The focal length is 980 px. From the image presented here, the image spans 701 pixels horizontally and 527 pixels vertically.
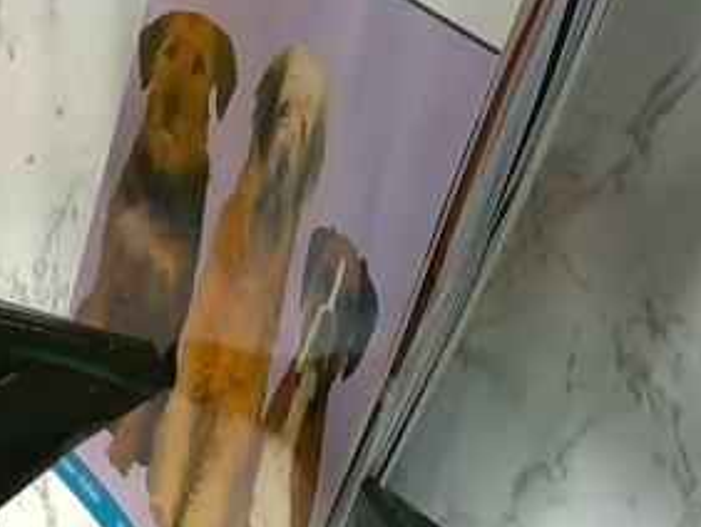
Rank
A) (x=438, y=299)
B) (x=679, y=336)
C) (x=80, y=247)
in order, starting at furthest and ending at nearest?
(x=80, y=247) → (x=679, y=336) → (x=438, y=299)

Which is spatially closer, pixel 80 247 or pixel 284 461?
pixel 284 461

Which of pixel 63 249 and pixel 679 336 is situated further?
pixel 63 249

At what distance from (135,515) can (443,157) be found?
5.34 inches

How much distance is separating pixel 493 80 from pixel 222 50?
3.10 inches

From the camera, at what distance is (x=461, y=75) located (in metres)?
0.129

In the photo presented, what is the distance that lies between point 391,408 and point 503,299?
4.8 centimetres

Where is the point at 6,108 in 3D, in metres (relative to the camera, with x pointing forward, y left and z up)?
(0.316, 0.114, 0.052)

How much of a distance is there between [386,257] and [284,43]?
0.165ft

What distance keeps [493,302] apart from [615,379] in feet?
0.088

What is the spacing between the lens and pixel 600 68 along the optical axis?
16.7 centimetres

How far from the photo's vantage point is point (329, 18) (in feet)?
0.517

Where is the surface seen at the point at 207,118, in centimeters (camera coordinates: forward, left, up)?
(19.4, 2.8, 2.8)

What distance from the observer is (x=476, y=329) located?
0.184 metres

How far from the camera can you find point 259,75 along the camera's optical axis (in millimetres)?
177

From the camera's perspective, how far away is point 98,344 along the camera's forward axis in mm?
221

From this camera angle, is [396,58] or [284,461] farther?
[284,461]

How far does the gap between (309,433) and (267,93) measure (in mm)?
61

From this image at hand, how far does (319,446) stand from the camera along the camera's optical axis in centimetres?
15.4

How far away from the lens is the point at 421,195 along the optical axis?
0.133 metres

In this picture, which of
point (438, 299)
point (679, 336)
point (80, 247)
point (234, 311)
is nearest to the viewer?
point (438, 299)

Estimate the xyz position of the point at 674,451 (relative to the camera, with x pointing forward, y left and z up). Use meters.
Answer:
(0.157, -0.049, -0.029)

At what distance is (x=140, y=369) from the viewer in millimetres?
224
